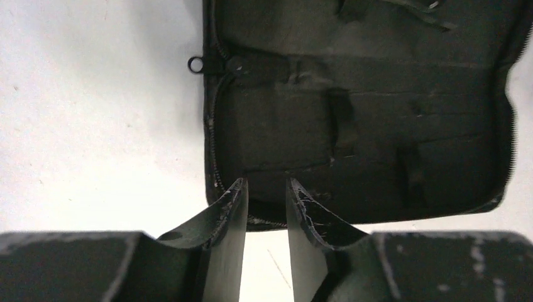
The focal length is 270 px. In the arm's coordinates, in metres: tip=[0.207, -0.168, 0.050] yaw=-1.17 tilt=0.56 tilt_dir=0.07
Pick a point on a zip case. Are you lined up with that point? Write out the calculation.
Zip case: at (357, 106)
Spot straight below the gripper: (258, 169)
Gap right in the picture ≈ 0.069 m
Gap up in the picture ≈ 0.035 m
Picture right, in the arm's axes = (cos(yaw), sin(yaw)) = (cos(-1.17), sin(-1.17)) = (0.390, -0.921)
Picture up, in the arm's axes = (-sin(yaw), cos(yaw)) = (0.921, 0.390)
Move = gap right * picture right + gap up * picture up = 0.069 * (0.390, -0.921) + 0.035 * (0.921, 0.390) = (0.059, -0.050) m
Target = tip + move = (0.207, -0.168) + (0.059, -0.050) = (0.266, -0.218) m
Distance to move = sqrt(0.059^2 + (-0.050)^2) = 0.077 m
Lined up (within 0.02 m)? 0.077 >= 0.02, so no
